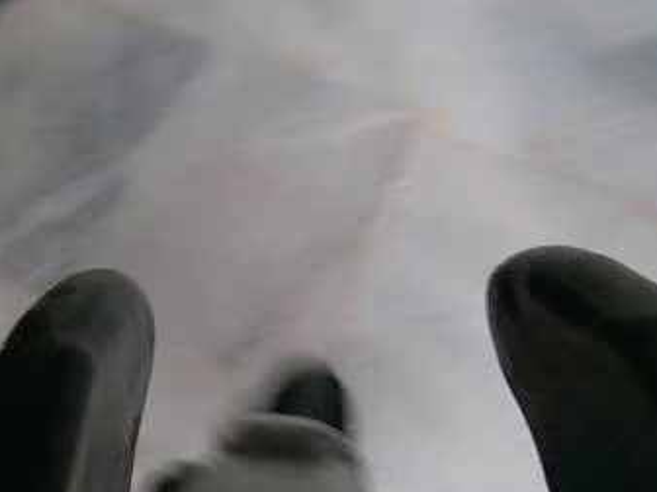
range to point column 128, row 172 (centimetres) ... 63.6
point column 442, row 491 camera range (centimetres) ... 61.8
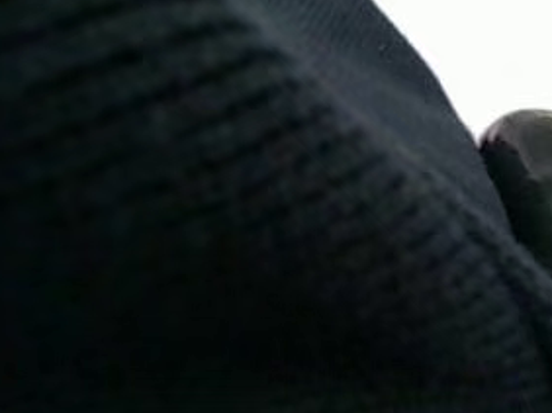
range to point column 136, row 190 (centimetres) ... 5.7
point column 28, row 61 camera range (centimetres) ... 5.3
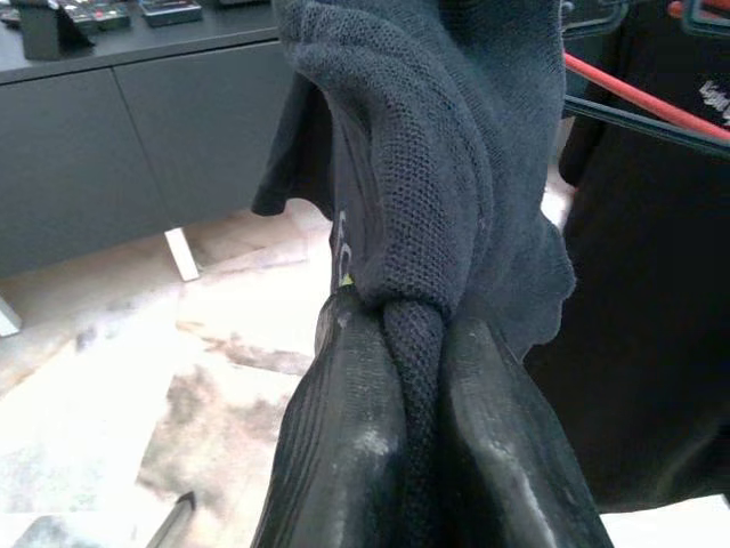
range to point column 508, row 353 (centimetres) ... 6.6
point column 537, row 123 camera range (centimetres) ... 11.5
